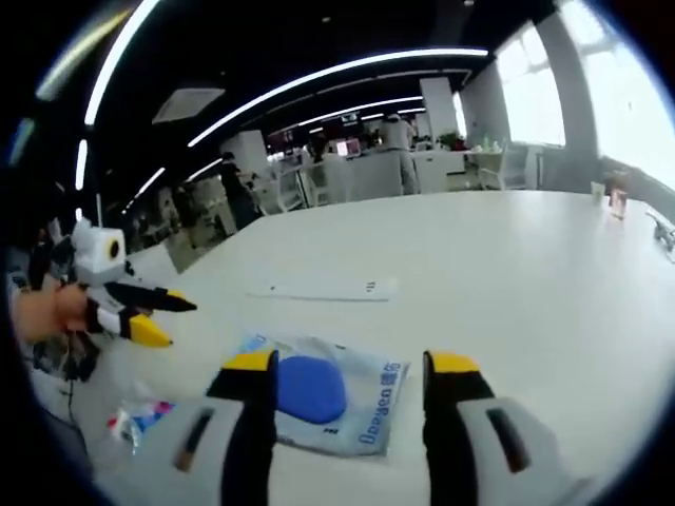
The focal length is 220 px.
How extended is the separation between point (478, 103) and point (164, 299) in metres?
5.66

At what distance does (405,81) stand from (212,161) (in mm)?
5370

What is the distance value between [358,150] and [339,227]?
2718 mm

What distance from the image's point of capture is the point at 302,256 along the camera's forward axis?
530mm

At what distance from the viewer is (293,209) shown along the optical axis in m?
2.92

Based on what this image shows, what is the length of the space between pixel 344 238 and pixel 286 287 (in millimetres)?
214

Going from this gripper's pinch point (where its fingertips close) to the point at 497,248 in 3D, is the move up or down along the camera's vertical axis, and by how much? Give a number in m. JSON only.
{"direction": "up", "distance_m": 0.072}

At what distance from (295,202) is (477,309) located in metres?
3.00

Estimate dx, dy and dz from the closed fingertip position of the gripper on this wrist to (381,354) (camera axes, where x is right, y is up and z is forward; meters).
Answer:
(0.029, -0.060, 0.111)

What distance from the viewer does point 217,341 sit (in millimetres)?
308

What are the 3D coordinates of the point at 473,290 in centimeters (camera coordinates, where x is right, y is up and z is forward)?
(18.8, -5.1, 29.1)

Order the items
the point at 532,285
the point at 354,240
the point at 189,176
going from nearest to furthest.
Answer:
the point at 532,285
the point at 354,240
the point at 189,176

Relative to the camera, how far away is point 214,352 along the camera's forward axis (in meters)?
0.28

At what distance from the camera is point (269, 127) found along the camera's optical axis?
16.143ft

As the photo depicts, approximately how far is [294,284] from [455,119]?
5.47 m

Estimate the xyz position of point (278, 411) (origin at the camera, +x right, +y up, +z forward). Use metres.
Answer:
(-0.072, -0.165, 0.184)

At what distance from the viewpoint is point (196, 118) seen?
305.8 cm

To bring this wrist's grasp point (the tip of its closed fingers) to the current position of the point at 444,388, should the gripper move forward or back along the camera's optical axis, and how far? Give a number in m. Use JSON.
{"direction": "back", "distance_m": 0.061}

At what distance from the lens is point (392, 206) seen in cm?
74.4

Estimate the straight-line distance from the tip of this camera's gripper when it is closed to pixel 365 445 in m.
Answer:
0.10

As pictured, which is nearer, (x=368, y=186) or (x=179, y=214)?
(x=368, y=186)

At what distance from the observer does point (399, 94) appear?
421.8 centimetres

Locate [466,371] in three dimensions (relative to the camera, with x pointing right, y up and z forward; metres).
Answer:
(0.051, -0.049, 0.075)

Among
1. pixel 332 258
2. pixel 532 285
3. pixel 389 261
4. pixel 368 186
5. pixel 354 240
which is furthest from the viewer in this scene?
pixel 368 186

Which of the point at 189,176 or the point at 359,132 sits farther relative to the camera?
the point at 189,176

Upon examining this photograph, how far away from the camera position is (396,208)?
71.9cm

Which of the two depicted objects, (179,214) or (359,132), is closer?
(359,132)
